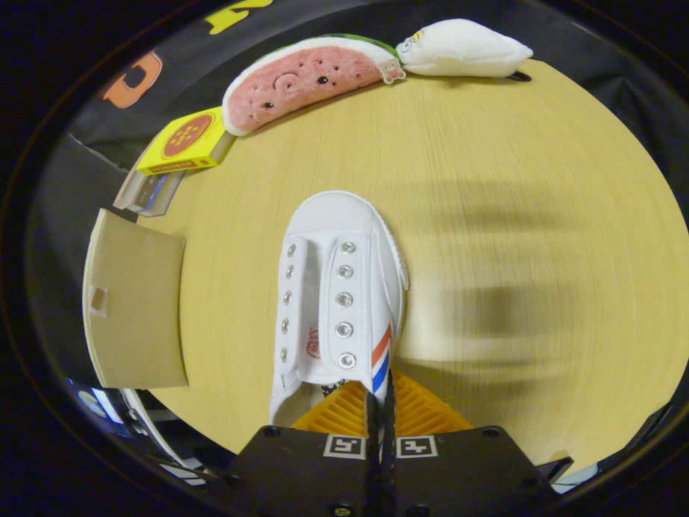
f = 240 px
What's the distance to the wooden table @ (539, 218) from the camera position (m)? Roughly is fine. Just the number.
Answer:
0.14
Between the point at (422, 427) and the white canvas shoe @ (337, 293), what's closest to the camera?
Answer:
point at (422, 427)
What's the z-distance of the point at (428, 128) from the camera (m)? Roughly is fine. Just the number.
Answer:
0.21
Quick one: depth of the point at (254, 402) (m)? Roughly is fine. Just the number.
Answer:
0.19
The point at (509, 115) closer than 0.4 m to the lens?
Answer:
yes
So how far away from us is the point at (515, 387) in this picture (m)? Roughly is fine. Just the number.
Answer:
0.11
